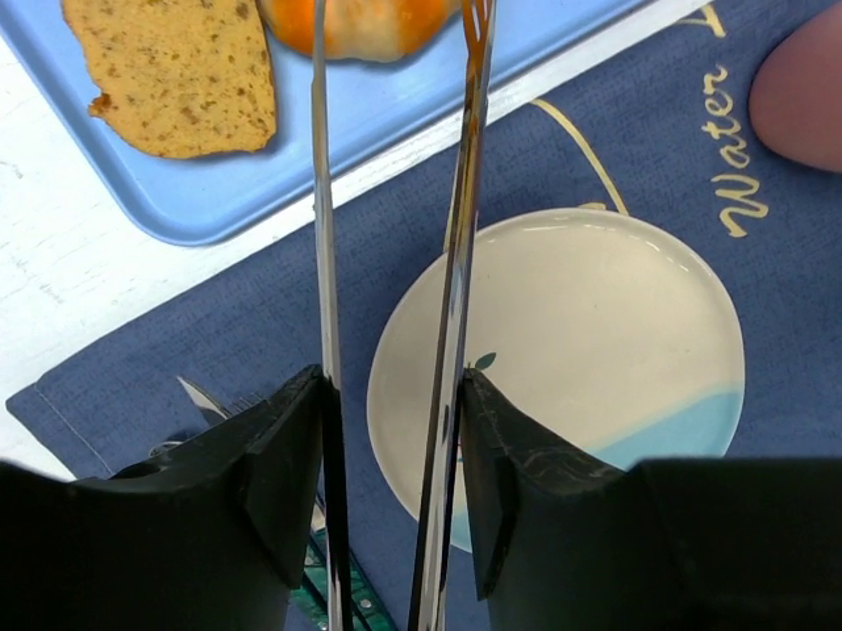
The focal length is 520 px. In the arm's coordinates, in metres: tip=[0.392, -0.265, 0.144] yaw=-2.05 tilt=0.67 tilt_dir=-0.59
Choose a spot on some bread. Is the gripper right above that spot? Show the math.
Bread: at (179, 69)
Spot straight below the gripper: (381, 299)
Gap right in the picture: about -0.085 m
Gap up in the picture: about 0.106 m
Picture right, in the arm's axes = (cos(yaw), sin(yaw)) = (cos(-2.05), sin(-2.05)) = (-0.461, -0.887)
Picture up, in the arm's axes = (-sin(yaw), cos(yaw)) = (0.887, -0.461)
Move = gap right * picture right + gap up * picture up = -0.085 * (-0.461, -0.887) + 0.106 * (0.887, -0.461) = (0.133, 0.027) m
Target = tip + move = (0.392, -0.265) + (0.133, 0.027) = (0.525, -0.238) m
Length of the move = sqrt(0.133^2 + 0.027^2) = 0.136 m
Lined up (within 0.02 m)? 0.136 >= 0.02, so no
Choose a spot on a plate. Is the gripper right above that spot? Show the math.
Plate: at (603, 327)
Spot straight below the gripper: (381, 299)
Gap right in the picture: about 0.118 m
Gap up in the picture: about -0.015 m
Picture right, in the arm's axes = (cos(yaw), sin(yaw)) = (cos(-2.05), sin(-2.05)) = (-0.461, -0.887)
Picture up, in the arm's axes = (-sin(yaw), cos(yaw)) = (0.887, -0.461)
Move = gap right * picture right + gap up * picture up = 0.118 * (-0.461, -0.887) + (-0.015) * (0.887, -0.461) = (-0.068, -0.098) m
Target = tip + move = (0.392, -0.265) + (-0.068, -0.098) = (0.324, -0.363) m
Length of the move = sqrt((-0.068)^2 + (-0.098)^2) = 0.119 m
Lined up (within 0.02 m)? 0.119 >= 0.02, so no
